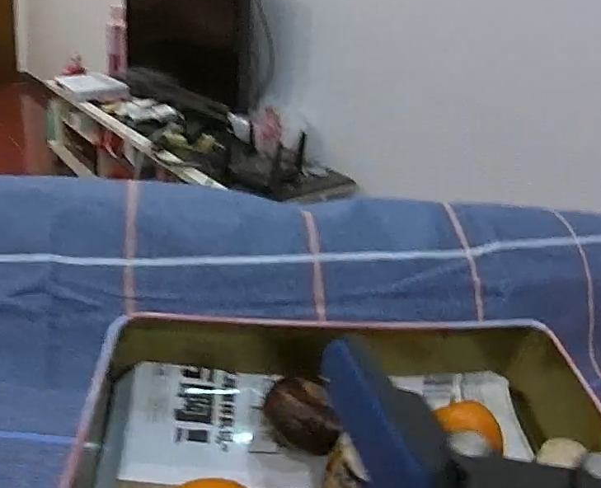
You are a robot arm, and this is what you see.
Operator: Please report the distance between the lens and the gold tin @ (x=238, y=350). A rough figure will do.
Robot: 21 cm
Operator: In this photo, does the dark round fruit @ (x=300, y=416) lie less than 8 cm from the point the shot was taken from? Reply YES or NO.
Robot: NO
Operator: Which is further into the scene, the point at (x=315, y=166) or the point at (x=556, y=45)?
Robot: the point at (x=315, y=166)
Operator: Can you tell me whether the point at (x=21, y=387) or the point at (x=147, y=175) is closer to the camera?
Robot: the point at (x=21, y=387)
